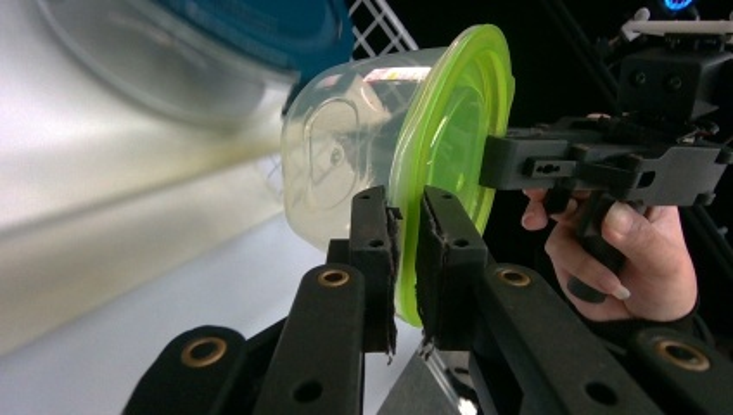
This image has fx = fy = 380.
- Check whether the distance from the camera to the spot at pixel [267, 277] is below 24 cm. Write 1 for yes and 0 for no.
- 0
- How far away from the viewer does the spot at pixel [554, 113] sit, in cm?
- 104.9 cm
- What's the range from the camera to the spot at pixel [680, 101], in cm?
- 19.0 cm
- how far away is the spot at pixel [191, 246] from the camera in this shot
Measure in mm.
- 357 mm
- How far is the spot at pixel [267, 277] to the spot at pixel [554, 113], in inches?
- 37.9 in
